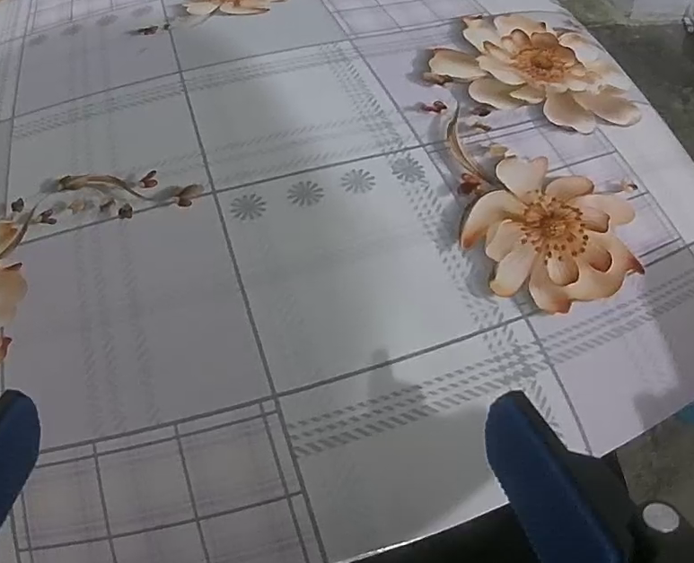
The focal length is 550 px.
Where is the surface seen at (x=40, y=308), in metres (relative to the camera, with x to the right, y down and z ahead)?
(-0.124, 0.013, 0.201)

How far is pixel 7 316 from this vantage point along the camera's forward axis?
0.649ft

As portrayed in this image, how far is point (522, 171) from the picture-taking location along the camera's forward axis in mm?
256

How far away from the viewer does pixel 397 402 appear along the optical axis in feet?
0.630

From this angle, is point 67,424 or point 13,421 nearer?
point 13,421

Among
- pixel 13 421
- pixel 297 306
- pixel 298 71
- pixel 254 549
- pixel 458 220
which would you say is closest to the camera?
pixel 13 421

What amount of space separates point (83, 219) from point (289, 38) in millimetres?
168

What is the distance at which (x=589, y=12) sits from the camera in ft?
4.156

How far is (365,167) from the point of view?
25.2cm

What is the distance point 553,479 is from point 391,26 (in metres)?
0.303

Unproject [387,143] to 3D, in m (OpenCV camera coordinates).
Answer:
(0.021, -0.066, 0.262)

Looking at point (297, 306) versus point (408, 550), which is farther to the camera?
point (297, 306)

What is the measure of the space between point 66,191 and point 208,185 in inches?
2.76

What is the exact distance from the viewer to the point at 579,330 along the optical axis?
0.211m

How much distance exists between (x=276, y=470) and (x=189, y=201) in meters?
0.125

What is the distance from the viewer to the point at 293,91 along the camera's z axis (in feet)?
0.917

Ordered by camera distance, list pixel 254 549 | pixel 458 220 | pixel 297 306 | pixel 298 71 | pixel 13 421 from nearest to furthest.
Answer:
pixel 13 421
pixel 254 549
pixel 297 306
pixel 458 220
pixel 298 71

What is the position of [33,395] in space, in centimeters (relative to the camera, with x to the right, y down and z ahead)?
(-11.6, 4.5, 18.1)

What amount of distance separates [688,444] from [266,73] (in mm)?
773

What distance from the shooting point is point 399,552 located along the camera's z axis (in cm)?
17.5

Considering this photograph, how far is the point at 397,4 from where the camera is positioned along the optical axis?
33.7 centimetres

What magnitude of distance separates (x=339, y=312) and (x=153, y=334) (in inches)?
2.79

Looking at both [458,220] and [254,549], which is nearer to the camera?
[254,549]
